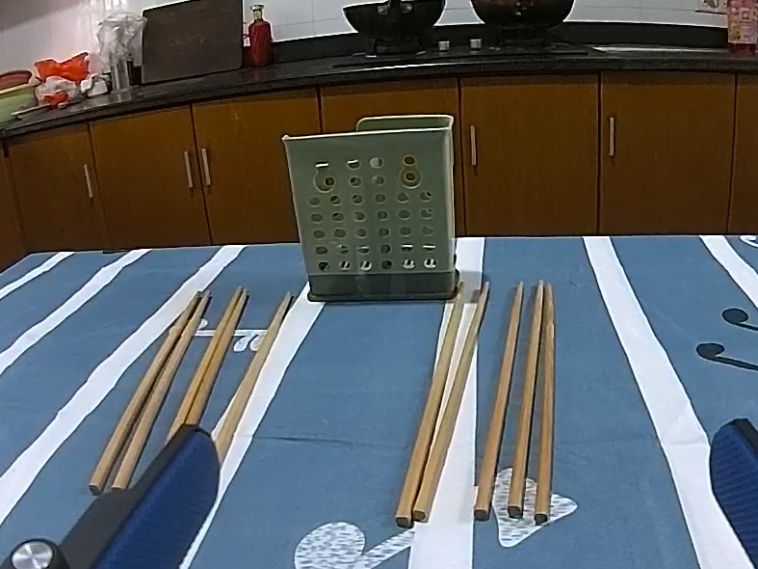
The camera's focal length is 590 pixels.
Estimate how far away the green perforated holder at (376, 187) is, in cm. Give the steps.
True size ~ 13.2 cm
Opposite edges: (295, 211), (453, 206)
Apparent size = sqrt((453 - 295)**2 + (211 - 206)**2) = 158 px
Distance from the camera = focal length * true size / apparent size = 590 * 13.2 / 158 = 49.3 cm
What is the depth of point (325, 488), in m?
0.29
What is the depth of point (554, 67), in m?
1.53
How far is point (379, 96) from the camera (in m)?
1.55
